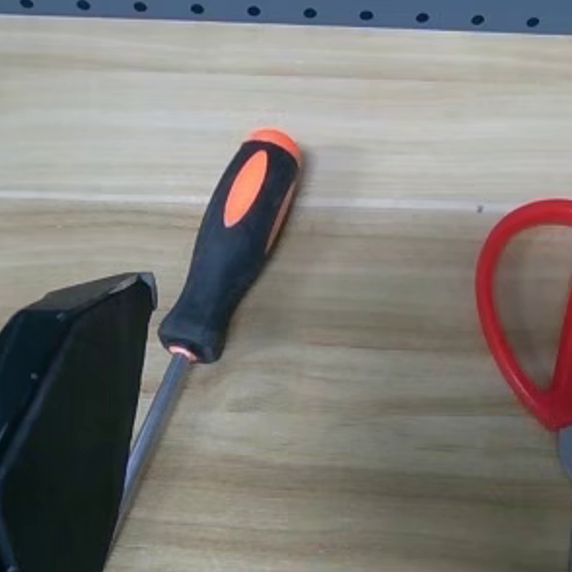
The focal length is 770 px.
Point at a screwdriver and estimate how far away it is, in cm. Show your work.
Pixel: (228, 251)
Endpoints: (166, 316), (224, 342)
Span in pixels = √((224 − 166)² + (342 − 316)²) = 64 px
Real span ≈ 2.0 cm
Distance = focal length × real span ÷ span in pixels = 770 × 2.0 ÷ 64 = 24.1 cm
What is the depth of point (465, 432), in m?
0.22
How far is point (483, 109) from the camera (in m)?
0.30
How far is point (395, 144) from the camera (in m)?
0.29
